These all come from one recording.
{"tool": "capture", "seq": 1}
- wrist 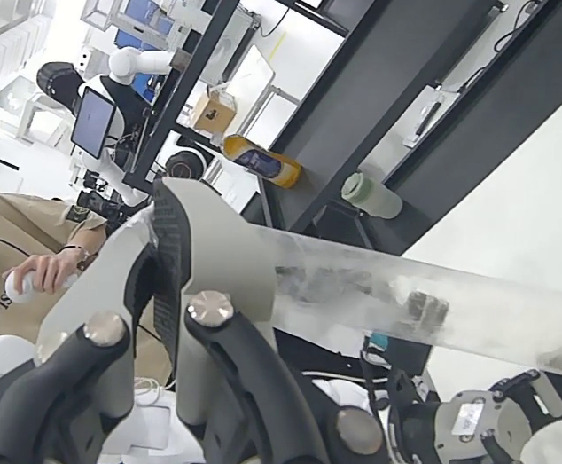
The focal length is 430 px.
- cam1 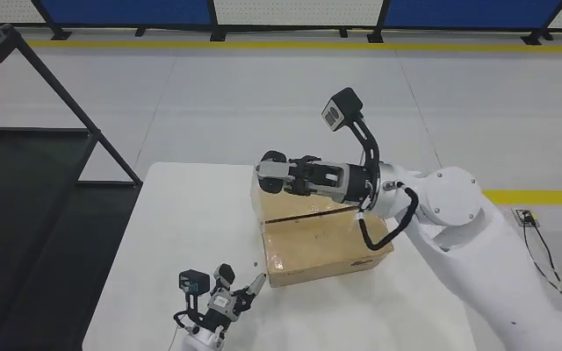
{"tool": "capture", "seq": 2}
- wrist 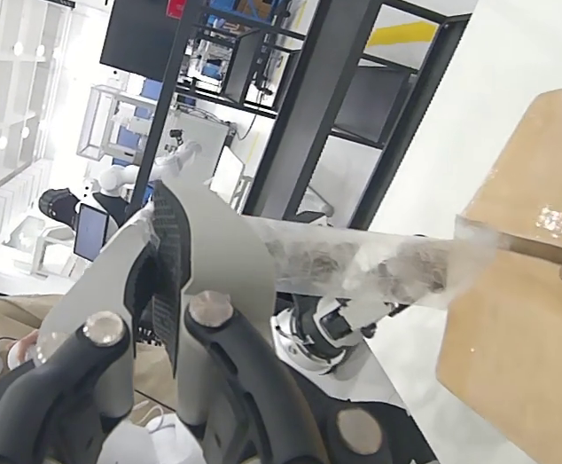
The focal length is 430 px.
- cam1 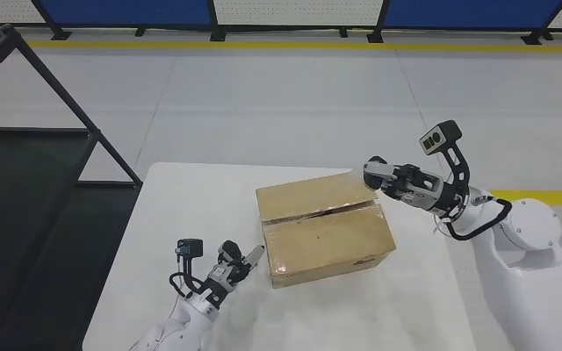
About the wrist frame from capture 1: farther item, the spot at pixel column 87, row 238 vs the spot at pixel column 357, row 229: The spot at pixel column 357, row 229
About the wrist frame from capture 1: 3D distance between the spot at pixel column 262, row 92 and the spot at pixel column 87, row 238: 1180 millimetres
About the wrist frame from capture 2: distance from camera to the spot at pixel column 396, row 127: 1292 millimetres
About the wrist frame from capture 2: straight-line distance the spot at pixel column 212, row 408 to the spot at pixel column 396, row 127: 1289 millimetres
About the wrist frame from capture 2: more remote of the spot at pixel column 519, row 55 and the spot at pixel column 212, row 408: The spot at pixel column 519, row 55
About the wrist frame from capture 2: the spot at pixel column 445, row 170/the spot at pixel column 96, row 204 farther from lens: The spot at pixel column 96, row 204
